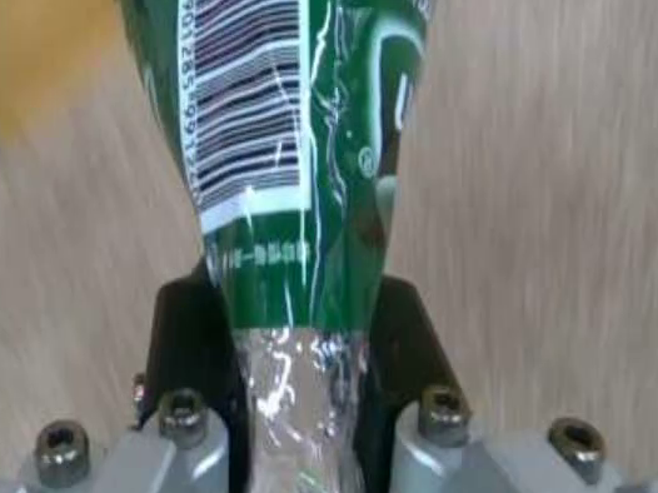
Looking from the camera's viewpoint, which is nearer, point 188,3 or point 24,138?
point 188,3

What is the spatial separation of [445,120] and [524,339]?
0.288 ft

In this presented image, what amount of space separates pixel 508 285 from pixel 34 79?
0.280 metres

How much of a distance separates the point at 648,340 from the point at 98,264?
0.259 m

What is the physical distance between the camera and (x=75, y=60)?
14.12 inches

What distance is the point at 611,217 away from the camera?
27.9 centimetres

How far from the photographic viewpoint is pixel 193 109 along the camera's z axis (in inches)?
4.19

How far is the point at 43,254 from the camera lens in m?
0.332

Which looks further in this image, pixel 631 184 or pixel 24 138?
pixel 24 138

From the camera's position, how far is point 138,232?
12.79 inches

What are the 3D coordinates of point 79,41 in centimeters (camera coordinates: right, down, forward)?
(-15.2, -9.4, 35.4)

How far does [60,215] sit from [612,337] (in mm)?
281

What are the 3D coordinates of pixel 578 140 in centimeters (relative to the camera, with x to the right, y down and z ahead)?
(10.8, -3.5, 29.2)

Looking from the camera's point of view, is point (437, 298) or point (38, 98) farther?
point (38, 98)

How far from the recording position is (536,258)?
28.0cm

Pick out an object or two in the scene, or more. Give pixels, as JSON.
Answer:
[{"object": "crumpled green-labelled plastic bottle", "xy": [283, 65]}]

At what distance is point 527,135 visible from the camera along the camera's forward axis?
0.297 metres

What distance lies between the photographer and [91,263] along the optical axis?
32.4cm
